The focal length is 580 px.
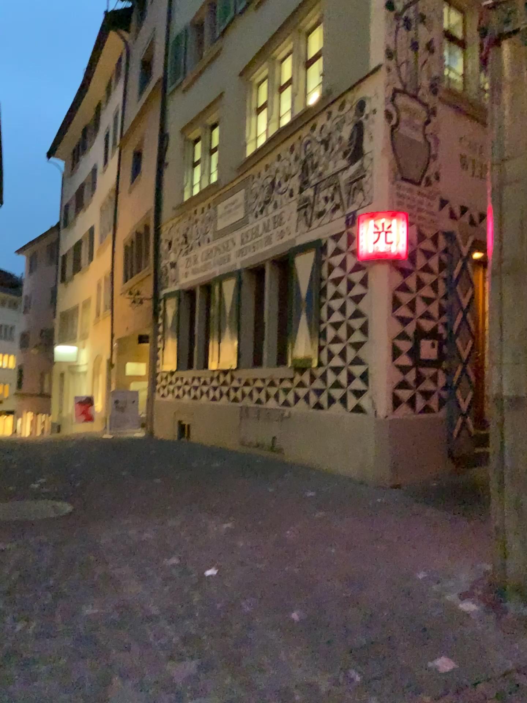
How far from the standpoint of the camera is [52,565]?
11.5ft

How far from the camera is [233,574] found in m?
3.50

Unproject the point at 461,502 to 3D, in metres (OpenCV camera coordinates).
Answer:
(1.69, 1.35, 4.95)

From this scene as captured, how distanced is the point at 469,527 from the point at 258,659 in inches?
93.2

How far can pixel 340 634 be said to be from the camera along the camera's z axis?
110 inches

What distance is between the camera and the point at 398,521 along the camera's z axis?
4.51 metres

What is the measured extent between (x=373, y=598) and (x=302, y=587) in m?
0.41

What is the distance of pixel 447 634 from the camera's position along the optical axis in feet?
9.20

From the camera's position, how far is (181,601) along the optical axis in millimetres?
3096

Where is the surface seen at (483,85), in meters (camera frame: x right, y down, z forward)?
(1.34, -1.57, 3.52)

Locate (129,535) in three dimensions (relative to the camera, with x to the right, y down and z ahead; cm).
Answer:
(-95, 136, 413)

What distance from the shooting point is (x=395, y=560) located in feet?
12.3

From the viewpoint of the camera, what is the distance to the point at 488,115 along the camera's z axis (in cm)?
351

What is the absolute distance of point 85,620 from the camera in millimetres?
2828
